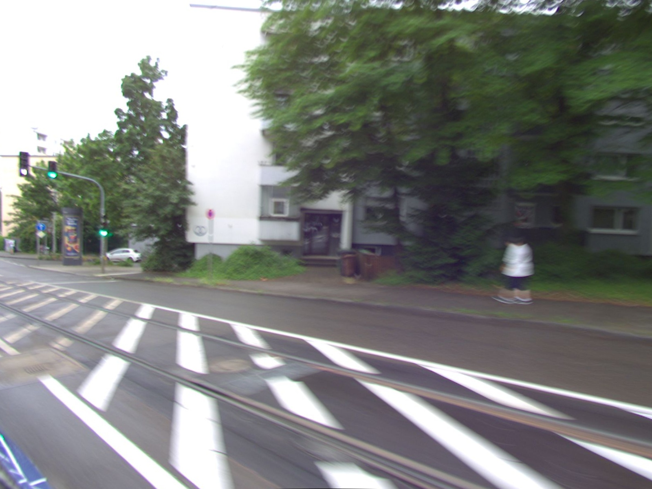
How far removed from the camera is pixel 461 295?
35.5 feet

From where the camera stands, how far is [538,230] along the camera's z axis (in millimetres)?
20025

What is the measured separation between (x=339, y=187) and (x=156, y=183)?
14895 mm

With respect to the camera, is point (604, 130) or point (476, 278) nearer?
point (604, 130)

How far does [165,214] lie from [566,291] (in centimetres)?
1842

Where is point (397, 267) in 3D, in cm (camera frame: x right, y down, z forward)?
(256, 82, 1460)

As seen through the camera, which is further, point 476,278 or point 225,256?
point 225,256

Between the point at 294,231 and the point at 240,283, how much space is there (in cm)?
607

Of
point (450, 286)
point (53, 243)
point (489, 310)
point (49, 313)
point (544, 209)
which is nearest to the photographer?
point (489, 310)

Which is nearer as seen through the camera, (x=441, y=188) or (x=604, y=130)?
(x=604, y=130)

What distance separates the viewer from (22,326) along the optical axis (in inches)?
303

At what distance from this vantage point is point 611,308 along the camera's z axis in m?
8.39

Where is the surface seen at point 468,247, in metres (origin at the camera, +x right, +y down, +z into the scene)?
(4.29, 0.08, 12.17)

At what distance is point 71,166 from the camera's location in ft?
114

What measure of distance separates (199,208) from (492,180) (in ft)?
51.8

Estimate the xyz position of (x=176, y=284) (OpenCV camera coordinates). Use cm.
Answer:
(-633, 165, 1727)

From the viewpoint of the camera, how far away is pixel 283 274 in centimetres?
1798

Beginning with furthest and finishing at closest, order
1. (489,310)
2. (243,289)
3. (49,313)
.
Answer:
(243,289), (49,313), (489,310)

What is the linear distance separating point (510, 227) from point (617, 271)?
11.0 feet

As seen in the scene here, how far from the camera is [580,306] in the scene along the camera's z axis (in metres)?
8.64

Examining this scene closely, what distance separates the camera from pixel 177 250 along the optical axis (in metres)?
22.6

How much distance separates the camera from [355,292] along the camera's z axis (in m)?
12.0

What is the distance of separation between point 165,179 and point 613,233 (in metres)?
24.1
